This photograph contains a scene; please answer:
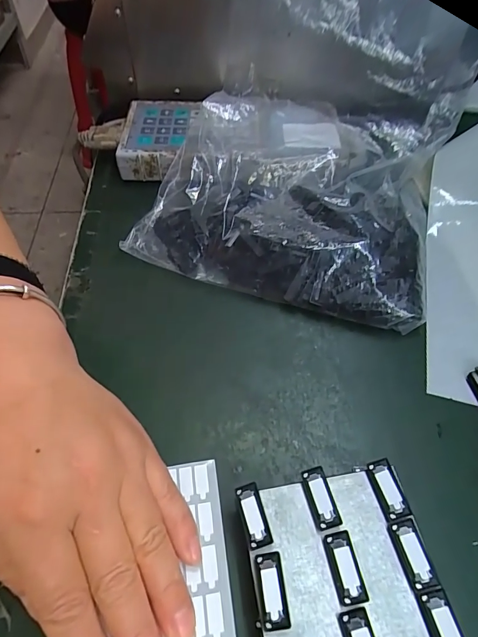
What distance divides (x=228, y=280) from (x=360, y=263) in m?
0.092

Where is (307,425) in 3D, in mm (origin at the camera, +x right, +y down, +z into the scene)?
(40, 62, 231)

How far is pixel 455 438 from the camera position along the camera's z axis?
0.749 ft

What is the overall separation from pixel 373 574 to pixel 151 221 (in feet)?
0.897

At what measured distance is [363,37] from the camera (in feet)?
1.071

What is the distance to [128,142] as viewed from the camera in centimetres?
35.4

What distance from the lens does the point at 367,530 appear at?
0.603 ft

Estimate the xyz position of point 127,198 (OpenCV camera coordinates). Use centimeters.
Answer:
(-9.8, -10.5, 34.6)

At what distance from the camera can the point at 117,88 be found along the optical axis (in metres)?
0.411

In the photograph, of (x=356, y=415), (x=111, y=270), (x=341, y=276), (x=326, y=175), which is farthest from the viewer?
(x=326, y=175)

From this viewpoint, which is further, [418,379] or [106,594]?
[418,379]

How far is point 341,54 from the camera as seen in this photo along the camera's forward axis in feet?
1.140

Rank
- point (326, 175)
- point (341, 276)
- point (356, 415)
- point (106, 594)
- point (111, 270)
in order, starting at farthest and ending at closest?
point (326, 175) → point (111, 270) → point (341, 276) → point (356, 415) → point (106, 594)

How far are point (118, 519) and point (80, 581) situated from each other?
0.024 meters

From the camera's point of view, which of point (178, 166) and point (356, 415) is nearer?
point (356, 415)

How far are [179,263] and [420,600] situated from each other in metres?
0.239

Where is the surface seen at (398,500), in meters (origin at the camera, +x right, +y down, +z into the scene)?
(0.075, 0.086, 0.186)

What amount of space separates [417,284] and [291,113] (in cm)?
21.4

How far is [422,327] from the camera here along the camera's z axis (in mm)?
266

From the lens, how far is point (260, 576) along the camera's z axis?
169 millimetres

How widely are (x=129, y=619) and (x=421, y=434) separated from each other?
0.569 feet

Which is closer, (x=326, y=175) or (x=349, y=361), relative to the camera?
(x=349, y=361)

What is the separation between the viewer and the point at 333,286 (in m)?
0.266
